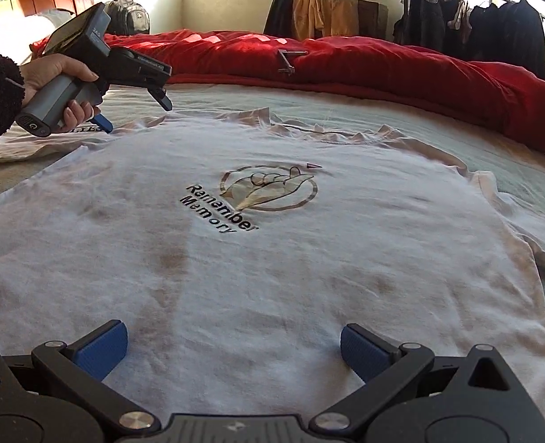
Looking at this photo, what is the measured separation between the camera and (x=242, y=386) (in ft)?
0.406

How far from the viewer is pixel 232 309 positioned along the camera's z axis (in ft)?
0.524

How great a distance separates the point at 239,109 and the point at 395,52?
42.5 cm

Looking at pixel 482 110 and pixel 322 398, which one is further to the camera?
pixel 482 110

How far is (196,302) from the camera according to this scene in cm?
16.1

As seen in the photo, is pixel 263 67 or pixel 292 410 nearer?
pixel 292 410

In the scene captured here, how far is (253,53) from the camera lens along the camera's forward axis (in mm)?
761

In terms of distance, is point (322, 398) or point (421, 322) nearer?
point (322, 398)

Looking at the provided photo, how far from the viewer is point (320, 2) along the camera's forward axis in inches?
59.49

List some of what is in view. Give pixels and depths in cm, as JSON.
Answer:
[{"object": "white cotton T-shirt", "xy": [247, 263], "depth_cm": 19.0}]

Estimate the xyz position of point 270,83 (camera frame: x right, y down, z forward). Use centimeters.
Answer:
(0.1, -32.7, 73.8)

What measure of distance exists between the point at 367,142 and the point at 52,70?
0.370m

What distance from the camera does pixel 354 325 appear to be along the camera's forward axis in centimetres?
13.2

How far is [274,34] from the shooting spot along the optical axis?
167.0 cm

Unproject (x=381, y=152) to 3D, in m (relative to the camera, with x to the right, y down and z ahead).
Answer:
(0.127, -0.081, 0.366)

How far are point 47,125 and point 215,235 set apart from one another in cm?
21.9

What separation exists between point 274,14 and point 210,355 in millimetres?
1935

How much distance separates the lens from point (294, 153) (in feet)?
1.117
